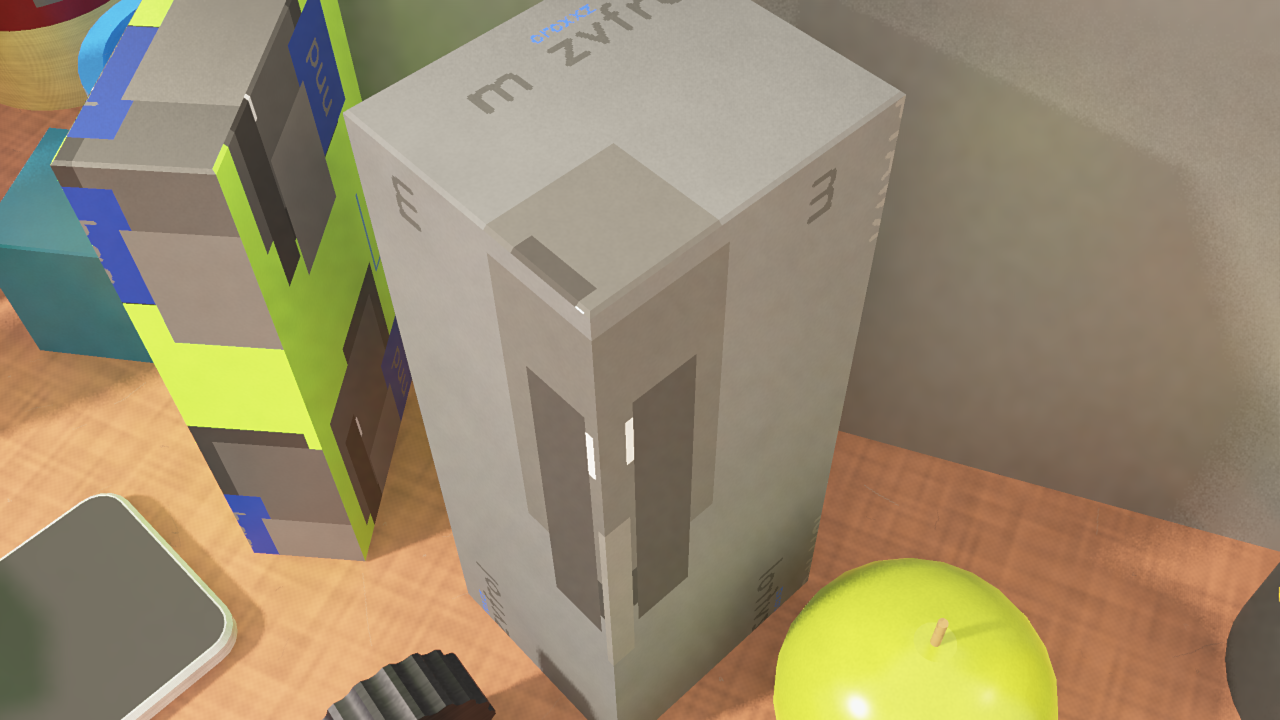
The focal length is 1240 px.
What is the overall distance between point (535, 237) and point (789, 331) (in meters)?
0.070

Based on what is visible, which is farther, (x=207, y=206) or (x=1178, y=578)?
(x=1178, y=578)

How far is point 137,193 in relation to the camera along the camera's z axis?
0.260 m

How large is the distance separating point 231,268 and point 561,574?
0.102 m

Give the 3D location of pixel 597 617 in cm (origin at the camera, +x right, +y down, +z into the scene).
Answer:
(-1.0, 5.9, 28.5)

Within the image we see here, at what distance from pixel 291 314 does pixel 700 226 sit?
0.136 m

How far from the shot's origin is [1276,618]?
0.328 m

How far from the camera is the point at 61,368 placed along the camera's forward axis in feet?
1.415

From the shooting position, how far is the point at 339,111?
1.080 ft

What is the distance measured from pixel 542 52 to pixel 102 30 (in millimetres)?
308

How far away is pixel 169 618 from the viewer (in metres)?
0.363

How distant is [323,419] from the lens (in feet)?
1.091

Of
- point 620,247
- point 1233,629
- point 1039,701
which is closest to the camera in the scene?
point 620,247

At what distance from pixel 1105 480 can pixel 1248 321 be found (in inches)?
3.28

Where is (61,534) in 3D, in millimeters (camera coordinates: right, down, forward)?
(-178, 54, 381)

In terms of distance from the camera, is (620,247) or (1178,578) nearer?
(620,247)

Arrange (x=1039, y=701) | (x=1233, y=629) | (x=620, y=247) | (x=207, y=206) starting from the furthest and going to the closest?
(x=1233, y=629) → (x=1039, y=701) → (x=207, y=206) → (x=620, y=247)

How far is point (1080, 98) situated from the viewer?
0.283 metres

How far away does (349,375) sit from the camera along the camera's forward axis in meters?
0.353

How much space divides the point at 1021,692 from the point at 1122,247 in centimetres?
11.3

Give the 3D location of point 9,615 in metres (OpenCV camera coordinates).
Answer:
(-0.186, 0.075, 0.364)

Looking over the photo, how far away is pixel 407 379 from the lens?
0.419 meters
